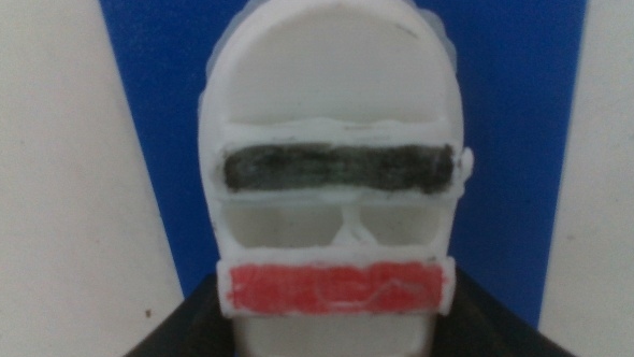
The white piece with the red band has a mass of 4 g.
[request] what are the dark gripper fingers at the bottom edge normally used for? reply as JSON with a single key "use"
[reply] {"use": "gripping objects"}
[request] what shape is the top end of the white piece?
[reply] rounded, like an arch
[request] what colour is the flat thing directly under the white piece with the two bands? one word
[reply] Blue
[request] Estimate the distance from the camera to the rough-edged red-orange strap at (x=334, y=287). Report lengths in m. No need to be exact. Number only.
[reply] 0.09
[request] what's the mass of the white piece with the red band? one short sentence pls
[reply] The white piece has a mass of 4 g.
